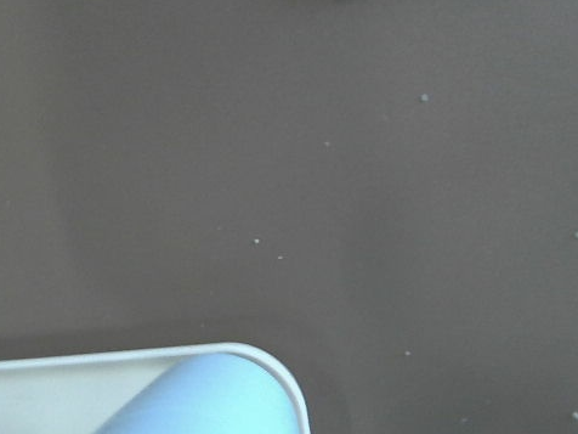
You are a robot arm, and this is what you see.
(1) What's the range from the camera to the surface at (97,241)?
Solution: 27.0 centimetres
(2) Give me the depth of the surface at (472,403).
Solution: 25.0 centimetres
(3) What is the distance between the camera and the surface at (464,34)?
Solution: 23.5 centimetres
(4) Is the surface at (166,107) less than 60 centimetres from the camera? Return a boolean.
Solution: true
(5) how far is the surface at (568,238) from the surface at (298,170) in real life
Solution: 11.6 centimetres
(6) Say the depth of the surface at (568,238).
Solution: 23.7 centimetres
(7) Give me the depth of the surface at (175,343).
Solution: 26.9 centimetres
